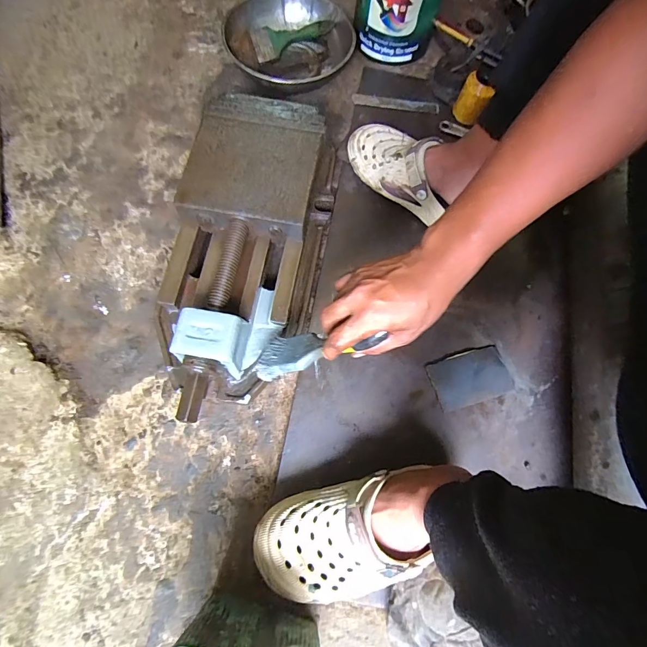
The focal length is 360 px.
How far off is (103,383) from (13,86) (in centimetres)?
65.4

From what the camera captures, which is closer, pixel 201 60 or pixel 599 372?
pixel 599 372

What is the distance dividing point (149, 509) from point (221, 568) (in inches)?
4.87

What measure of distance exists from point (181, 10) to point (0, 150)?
0.49m

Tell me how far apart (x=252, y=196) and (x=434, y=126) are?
41.7 centimetres

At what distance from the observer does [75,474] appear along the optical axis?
0.48 m

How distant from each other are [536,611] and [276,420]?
0.39 meters

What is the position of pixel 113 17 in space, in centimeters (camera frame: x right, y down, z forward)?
(-46.3, -67.5, 79.0)

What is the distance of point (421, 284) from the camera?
316mm

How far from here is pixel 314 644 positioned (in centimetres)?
39.0

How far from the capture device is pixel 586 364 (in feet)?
1.55

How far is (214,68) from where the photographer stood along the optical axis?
2.438 feet

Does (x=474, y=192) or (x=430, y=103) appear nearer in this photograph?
(x=474, y=192)

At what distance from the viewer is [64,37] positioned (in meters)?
0.77

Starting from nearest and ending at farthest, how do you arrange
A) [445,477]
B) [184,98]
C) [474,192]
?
[474,192], [445,477], [184,98]

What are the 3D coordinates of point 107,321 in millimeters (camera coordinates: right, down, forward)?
(-339, -4, 561)

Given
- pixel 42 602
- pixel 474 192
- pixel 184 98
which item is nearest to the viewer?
pixel 474 192

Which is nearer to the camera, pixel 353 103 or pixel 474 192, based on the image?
pixel 474 192

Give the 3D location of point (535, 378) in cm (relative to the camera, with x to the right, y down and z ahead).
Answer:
(32.3, 8.4, 54.7)

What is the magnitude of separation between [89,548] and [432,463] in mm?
465

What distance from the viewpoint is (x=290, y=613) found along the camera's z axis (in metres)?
0.44

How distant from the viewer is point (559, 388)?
0.54 meters

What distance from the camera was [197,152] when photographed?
0.51 metres
